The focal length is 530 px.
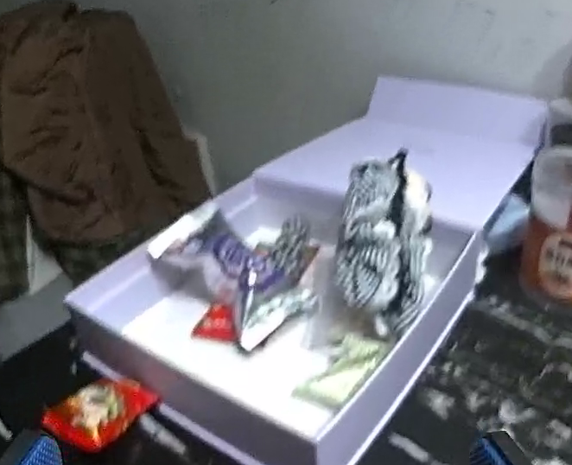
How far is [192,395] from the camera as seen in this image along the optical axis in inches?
11.72

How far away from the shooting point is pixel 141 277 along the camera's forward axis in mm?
416

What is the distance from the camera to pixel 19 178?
2.555 ft

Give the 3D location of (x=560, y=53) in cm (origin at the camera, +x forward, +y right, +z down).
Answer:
(50.7, 30.0, -20.2)

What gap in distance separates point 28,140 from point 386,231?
0.669 meters

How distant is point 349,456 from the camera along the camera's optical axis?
0.285 m

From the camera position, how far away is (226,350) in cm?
37.8

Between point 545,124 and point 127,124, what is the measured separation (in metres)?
0.704

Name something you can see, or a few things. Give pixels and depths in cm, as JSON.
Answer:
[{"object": "checked scrunchie", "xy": [295, 245], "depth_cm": 42.5}]

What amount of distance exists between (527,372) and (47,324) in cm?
74.9

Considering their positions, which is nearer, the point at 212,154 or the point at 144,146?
the point at 144,146

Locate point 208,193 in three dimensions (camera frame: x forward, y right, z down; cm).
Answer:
(102.4, -14.9, -7.7)

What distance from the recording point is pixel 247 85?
0.889 meters

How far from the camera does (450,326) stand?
38.1 centimetres

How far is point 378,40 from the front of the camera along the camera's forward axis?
670 mm

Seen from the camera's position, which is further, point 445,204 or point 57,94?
point 57,94

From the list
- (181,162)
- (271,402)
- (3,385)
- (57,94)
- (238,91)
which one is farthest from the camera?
(181,162)

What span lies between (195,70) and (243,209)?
1.853 ft
